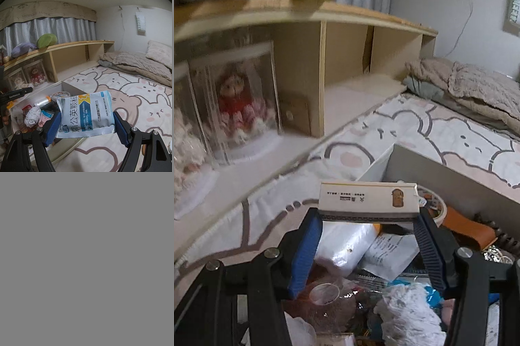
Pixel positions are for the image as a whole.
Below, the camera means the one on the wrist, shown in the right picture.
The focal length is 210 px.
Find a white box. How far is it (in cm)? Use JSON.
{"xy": [463, 177], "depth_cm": 27.2}
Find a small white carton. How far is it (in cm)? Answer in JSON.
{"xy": [368, 203], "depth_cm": 11.1}
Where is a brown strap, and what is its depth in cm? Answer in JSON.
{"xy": [467, 229], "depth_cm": 22.4}
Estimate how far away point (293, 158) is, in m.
0.386
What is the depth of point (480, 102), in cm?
74.1
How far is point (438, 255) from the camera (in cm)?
7.6
